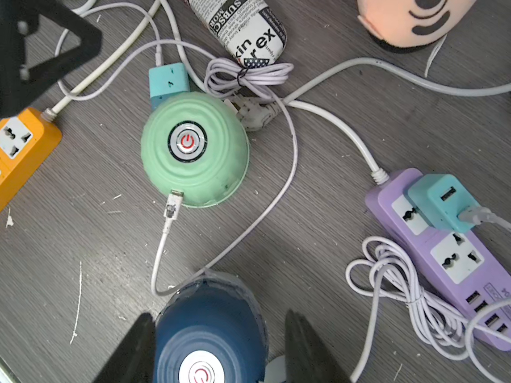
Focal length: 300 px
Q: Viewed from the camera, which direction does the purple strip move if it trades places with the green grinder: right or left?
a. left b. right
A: a
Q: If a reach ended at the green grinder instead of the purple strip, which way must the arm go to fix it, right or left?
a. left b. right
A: b
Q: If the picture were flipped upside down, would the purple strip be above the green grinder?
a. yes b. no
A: a
